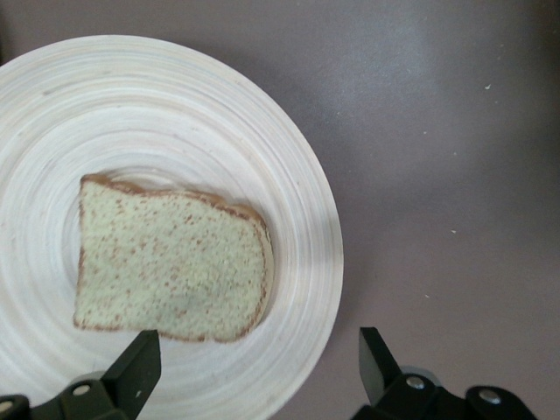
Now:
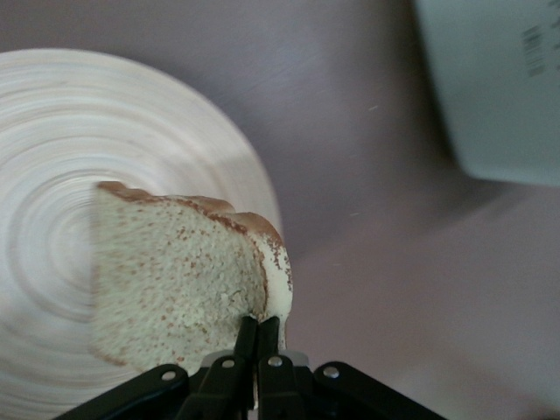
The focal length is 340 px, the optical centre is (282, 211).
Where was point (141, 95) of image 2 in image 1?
[183, 82]
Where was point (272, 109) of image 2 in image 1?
[342, 96]
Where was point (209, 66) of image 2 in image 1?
[267, 47]
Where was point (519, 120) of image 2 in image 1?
out of view
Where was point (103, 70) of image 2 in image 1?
[144, 55]
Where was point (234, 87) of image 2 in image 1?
[296, 70]
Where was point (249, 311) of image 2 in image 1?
moved
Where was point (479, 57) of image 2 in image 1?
out of view
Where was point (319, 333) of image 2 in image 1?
hidden
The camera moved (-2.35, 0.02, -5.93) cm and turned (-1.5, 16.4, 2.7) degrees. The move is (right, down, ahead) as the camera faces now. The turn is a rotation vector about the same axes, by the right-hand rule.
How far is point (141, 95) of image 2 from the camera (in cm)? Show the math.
Same point in image 1: (183, 82)
Lens distortion: small
Corrected for the turn = (183, 82) rotated by (1.5, -16.4, -2.7) degrees = (55, 60)
Parallax in x = 55 - 141 = -86 px
Pixels from centre = 55 - 282 = -227 px
Depth = (focal length × move right - pixels from centre × move ahead) / parallax = (340 × (-2.35) - (-227) × (-5.93)) / (-86) = (-799 - 1346.11) / (-86) = -2145.11 / (-86) = 24.9 cm
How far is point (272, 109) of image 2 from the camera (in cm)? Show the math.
Same point in image 1: (342, 96)
Lens distortion: small
Corrected for the turn = (342, 96) rotated by (1.5, -16.4, -2.7) degrees = (238, 86)
Parallax in x = 238 - 272 = -34 px
Pixels from centre = 238 - 282 = -44 px
Depth = (focal length × move right - pixels from centre × move ahead) / parallax = (340 × (-2.35) - (-44) × (-5.93)) / (-34) = (-799 - 260.92) / (-34) = -1059.92 / (-34) = 31.2 cm
